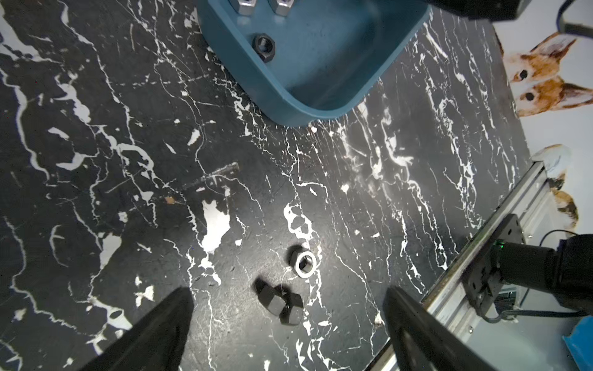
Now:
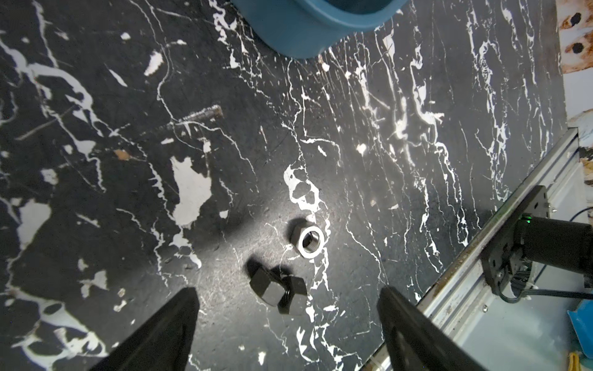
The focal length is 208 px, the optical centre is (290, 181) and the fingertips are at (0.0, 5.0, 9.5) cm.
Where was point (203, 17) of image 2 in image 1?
[227, 104]
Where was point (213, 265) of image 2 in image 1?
[230, 283]
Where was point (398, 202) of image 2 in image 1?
[379, 230]
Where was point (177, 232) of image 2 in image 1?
[204, 256]
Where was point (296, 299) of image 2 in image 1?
[294, 310]
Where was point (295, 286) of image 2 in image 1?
[293, 300]
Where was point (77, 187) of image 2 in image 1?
[139, 224]
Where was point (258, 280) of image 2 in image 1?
[264, 295]
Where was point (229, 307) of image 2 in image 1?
[241, 318]
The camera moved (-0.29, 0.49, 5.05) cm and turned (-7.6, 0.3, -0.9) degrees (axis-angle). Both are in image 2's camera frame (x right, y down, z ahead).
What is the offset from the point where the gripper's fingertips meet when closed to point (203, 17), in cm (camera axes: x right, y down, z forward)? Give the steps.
Match in image 1: (227, 104)
Lens distortion: small
With the camera's turn undone = (227, 104) rotated by (7.6, -0.3, 0.9) degrees = (223, 70)
Shift in y = 70 - 17 = 53 px
Pixels from centre = 70 - 181 = -111 px
Depth = (focal length · move down - pixels from centre · move ahead) / shift = (208 · 0.49 - (-111) · 5.05) / 53 = (101.92 - (-560.55)) / 53 = 662.47 / 53 = 12.5 cm
Right of the camera ≈ -5.2 cm
Down from the camera ≈ -9.3 cm
From the fingertips = (right, down, depth) - fingertips = (-5.2, -9.3, 12.5) - (0.0, 5.0, 9.5) = (-5.2, -14.3, 3.0) cm
Would closing now pinch that exact spot? no
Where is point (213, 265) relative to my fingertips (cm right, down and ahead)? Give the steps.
Match in image 1: (230, 283)
Lens distortion: small
With the camera's turn undone = (230, 283) rotated by (7.6, -0.3, 0.9) degrees = (231, 250)
Shift in x = 231 - 213 = 18 px
Pixels from centre = 231 - 290 = -59 px
Depth = (focal length · move right - pixels from centre · move ahead) / shift = (208 · (-0.29) - (-59) · 5.05) / 18 = (-60.32 - (-297.95)) / 18 = 237.63 / 18 = 13.2 cm
Right of the camera ≈ -4.9 cm
Down from the camera ≈ 5.0 cm
From the fingertips = (right, down, depth) - fingertips = (-4.9, 5.0, 13.2) - (0.0, 5.0, 9.5) = (-4.9, 0.0, 3.7) cm
Would closing now pinch that exact spot? no
